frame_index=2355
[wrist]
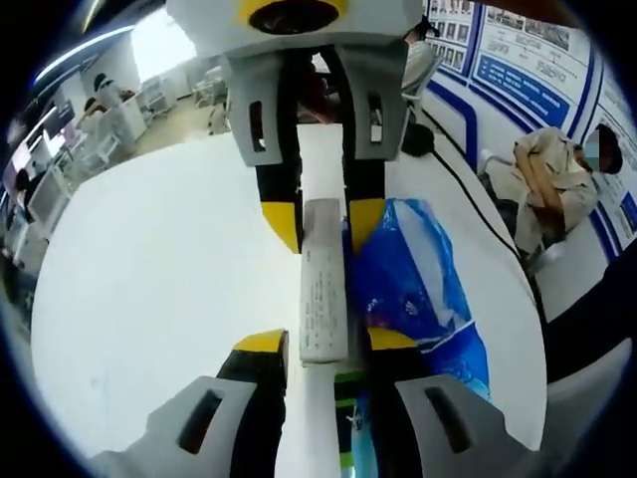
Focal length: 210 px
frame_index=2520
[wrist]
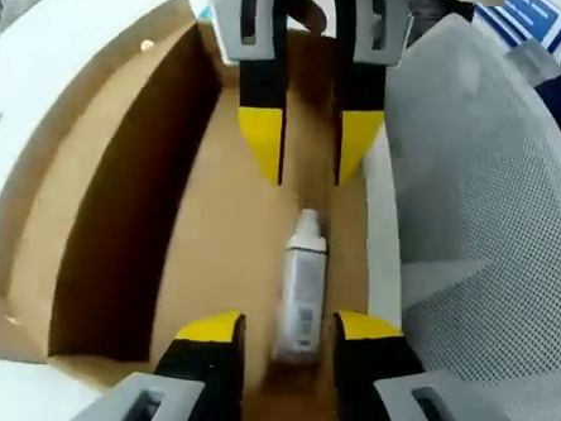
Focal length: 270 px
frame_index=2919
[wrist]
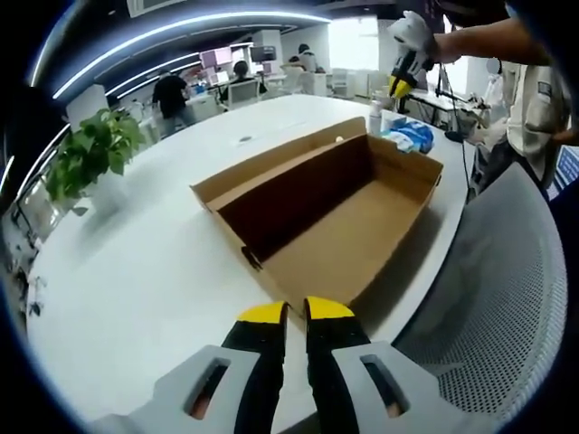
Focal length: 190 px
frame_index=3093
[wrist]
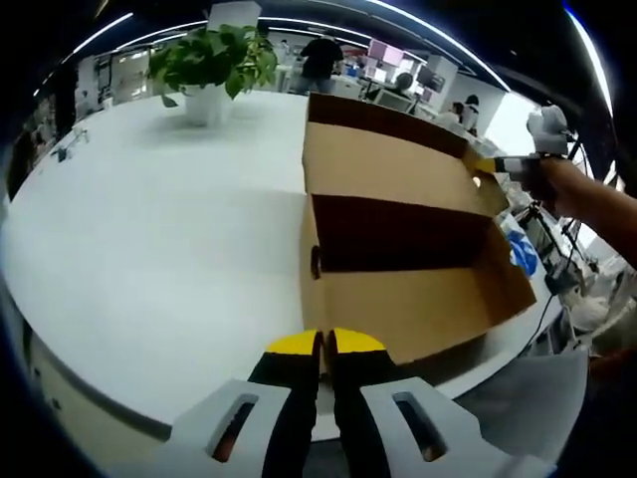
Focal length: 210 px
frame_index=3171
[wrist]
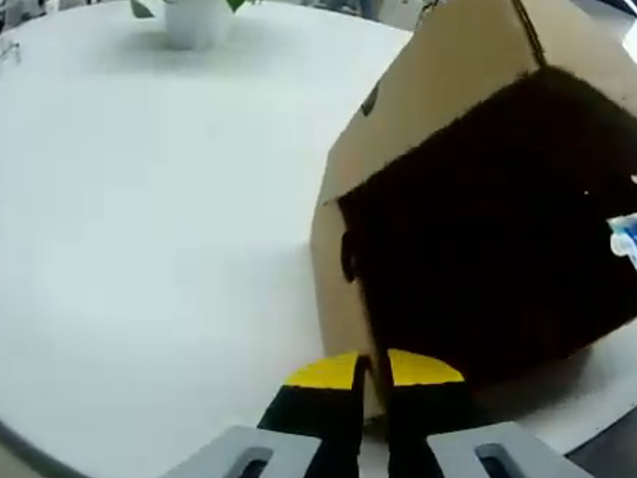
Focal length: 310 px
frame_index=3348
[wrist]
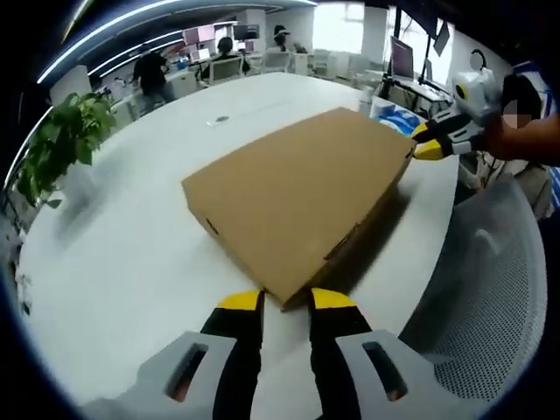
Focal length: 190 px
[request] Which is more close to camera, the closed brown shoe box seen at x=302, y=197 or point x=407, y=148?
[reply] The closed brown shoe box seen at x=302, y=197
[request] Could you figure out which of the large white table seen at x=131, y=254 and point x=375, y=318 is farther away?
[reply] The large white table seen at x=131, y=254
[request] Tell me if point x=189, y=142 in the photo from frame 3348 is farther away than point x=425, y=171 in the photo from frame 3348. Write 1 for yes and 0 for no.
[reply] 1
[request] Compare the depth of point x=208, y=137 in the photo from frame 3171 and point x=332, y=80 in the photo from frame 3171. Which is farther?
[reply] Point x=332, y=80 in the photo from frame 3171
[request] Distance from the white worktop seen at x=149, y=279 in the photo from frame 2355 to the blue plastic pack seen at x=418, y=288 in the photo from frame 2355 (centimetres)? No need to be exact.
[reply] About 28 cm
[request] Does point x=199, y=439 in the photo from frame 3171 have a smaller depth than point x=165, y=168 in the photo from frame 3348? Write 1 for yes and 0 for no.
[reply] 1
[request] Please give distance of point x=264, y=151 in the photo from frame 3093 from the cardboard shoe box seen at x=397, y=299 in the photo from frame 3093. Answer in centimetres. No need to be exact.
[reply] About 38 cm
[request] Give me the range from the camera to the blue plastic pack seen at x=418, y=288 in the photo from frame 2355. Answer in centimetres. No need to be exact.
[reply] About 13 cm
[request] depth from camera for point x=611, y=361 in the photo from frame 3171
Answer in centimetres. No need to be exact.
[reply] About 22 cm
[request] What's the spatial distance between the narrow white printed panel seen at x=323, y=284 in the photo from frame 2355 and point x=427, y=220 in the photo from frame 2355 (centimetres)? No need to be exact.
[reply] About 10 cm
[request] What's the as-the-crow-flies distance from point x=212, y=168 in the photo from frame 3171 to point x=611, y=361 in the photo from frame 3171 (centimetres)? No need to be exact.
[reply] About 49 cm
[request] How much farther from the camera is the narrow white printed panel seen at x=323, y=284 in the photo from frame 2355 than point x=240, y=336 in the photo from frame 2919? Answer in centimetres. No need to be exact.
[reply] 5 cm
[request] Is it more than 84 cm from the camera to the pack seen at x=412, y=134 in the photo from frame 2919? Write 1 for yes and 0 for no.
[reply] 0
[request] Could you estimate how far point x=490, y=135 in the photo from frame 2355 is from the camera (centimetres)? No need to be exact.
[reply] About 125 cm
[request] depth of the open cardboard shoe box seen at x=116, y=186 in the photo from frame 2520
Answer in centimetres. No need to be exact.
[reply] About 15 cm
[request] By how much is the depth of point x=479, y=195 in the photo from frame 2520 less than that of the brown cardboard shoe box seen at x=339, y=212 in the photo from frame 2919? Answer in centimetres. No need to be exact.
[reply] 10 cm
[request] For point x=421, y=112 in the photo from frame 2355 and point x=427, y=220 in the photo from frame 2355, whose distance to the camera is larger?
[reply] Point x=421, y=112 in the photo from frame 2355
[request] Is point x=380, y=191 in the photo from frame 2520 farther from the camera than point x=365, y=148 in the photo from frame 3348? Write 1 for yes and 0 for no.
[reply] 1
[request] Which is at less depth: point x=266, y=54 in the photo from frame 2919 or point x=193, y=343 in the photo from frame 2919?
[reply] Point x=193, y=343 in the photo from frame 2919
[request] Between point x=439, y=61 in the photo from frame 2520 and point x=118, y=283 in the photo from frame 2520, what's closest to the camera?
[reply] Point x=118, y=283 in the photo from frame 2520
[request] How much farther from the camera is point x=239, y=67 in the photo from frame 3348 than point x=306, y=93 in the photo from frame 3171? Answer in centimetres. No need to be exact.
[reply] 136 cm
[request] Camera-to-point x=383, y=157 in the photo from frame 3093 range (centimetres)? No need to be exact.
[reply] About 25 cm
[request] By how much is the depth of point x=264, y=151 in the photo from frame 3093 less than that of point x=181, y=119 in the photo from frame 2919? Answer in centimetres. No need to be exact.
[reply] 174 cm
